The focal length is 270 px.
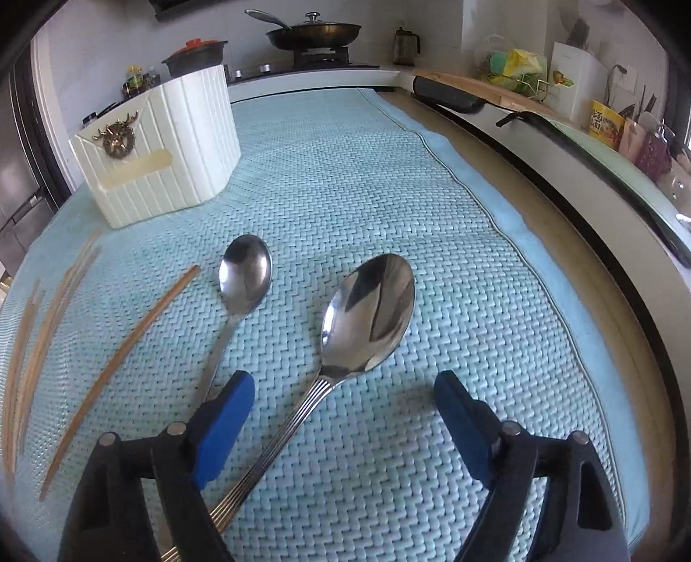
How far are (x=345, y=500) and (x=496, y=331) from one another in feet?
0.382

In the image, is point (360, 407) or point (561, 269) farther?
point (561, 269)

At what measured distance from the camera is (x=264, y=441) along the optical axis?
100 mm

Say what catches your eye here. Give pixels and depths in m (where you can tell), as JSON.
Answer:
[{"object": "small spoon", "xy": [244, 275], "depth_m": 0.140}, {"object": "frying pan", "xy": [314, 32]}, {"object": "large spoon", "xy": [369, 314], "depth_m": 0.118}]

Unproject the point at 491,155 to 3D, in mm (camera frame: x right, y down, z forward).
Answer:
(197, -174, 300)

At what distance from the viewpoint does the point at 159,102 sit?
139 millimetres

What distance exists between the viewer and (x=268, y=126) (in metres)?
0.382

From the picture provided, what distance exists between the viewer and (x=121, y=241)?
0.202 meters

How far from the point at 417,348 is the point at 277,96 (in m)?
0.681

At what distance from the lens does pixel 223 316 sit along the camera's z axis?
145 millimetres

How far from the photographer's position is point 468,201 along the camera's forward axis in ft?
0.718

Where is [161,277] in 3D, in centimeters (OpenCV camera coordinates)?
(-13.6, -0.5, 16.6)

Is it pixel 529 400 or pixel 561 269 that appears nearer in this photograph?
pixel 529 400

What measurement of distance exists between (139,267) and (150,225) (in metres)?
0.061

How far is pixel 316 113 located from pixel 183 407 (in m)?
0.482

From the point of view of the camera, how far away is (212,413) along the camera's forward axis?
0.242 ft

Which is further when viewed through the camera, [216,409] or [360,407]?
[360,407]

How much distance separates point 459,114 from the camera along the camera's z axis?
0.367 metres
